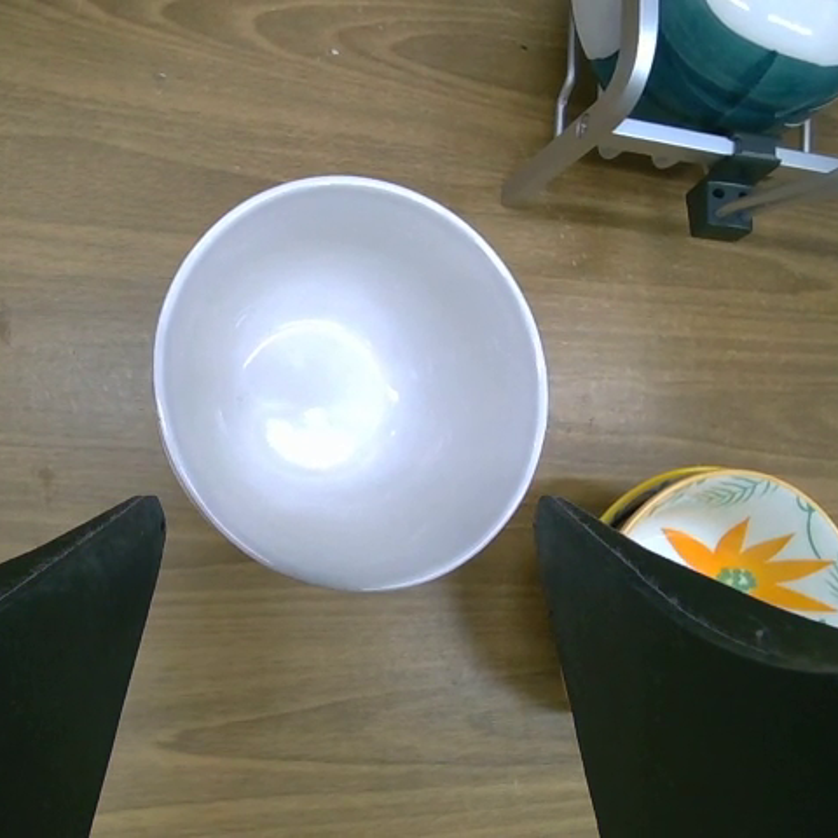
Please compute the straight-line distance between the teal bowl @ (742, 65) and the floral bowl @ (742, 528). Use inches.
7 in
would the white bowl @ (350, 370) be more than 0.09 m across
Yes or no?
Yes
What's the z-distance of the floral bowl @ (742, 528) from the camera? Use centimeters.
27 cm
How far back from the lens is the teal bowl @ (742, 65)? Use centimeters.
22 cm
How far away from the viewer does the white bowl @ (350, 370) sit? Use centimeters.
24 cm
